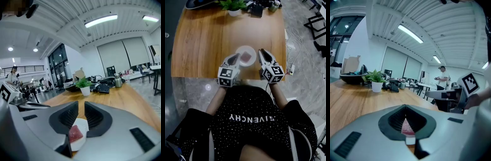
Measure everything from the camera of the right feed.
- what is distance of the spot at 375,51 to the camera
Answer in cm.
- 205.0 centimeters.
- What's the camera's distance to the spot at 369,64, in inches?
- 80.8 inches.
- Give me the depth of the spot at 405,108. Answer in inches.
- 3.7 inches.
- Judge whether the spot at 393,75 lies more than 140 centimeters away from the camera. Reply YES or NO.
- YES.
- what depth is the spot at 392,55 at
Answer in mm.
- 2834 millimeters.
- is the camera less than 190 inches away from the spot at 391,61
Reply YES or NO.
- YES.
